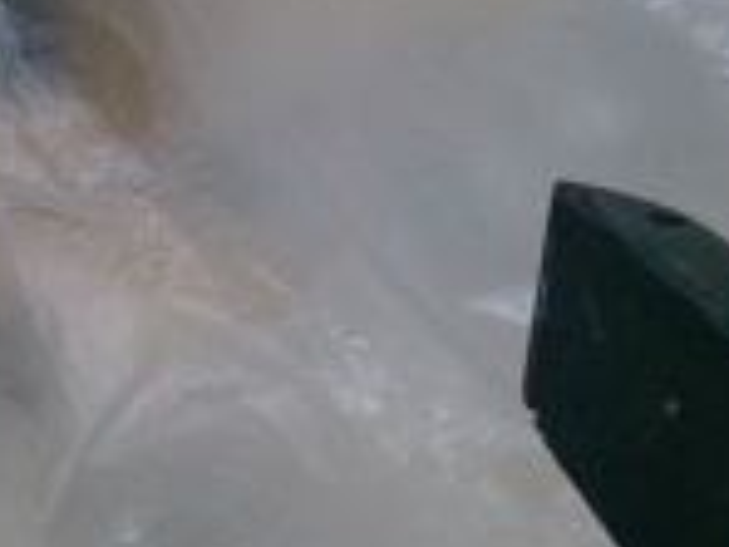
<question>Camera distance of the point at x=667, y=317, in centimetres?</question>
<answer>The camera is 8.7 cm from the point at x=667, y=317.</answer>
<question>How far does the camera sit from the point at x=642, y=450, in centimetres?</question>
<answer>9.1 cm from the camera.</answer>
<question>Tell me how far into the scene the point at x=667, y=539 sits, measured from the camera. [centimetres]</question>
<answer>Its depth is about 8.8 cm.</answer>
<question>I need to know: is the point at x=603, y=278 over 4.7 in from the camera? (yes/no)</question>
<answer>no</answer>
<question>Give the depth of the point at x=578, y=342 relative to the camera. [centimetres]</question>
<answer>The point at x=578, y=342 sits about 10.0 cm away.</answer>
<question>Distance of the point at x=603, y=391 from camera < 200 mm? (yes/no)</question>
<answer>yes</answer>
